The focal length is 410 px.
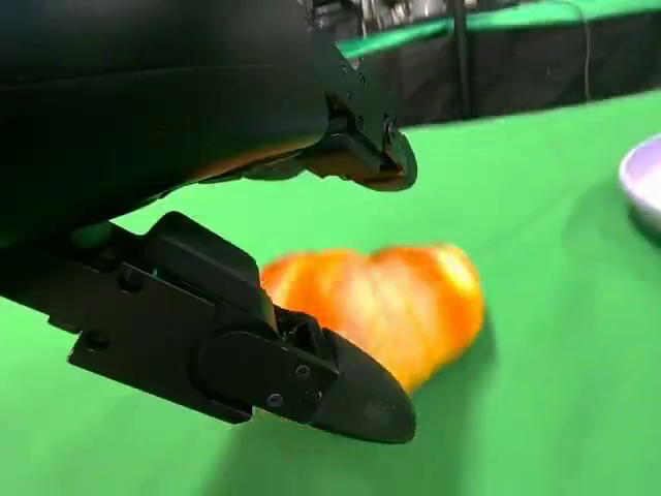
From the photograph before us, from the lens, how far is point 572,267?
192 millimetres

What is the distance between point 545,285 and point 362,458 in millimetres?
114

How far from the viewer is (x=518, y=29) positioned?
2.709ft

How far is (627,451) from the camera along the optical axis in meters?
0.112

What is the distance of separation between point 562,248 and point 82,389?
0.253m

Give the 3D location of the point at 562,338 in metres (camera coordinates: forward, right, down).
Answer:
(0.154, 0.086, 0.034)

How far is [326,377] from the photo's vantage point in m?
0.088

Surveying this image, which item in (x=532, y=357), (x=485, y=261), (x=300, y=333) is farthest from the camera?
(x=485, y=261)

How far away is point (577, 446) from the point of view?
11.6cm

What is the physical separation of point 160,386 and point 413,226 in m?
0.218

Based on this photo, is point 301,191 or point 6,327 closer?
point 6,327

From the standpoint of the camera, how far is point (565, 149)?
338 mm

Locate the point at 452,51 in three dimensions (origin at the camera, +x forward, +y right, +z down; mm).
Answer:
(886, 256, -437)

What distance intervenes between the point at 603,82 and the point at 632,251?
2.686 ft

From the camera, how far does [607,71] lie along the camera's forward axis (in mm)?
807

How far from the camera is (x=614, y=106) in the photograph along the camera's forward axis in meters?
0.418

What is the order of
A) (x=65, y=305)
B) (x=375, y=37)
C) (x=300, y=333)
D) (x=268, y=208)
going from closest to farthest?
(x=65, y=305) < (x=300, y=333) < (x=268, y=208) < (x=375, y=37)

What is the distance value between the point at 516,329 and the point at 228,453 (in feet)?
0.395

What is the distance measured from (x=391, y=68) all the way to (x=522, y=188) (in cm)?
75.4

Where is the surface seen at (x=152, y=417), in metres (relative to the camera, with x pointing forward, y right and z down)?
(0.170, -0.078, 0.071)

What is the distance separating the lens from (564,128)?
1.288ft

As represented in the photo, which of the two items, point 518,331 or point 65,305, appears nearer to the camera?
point 65,305
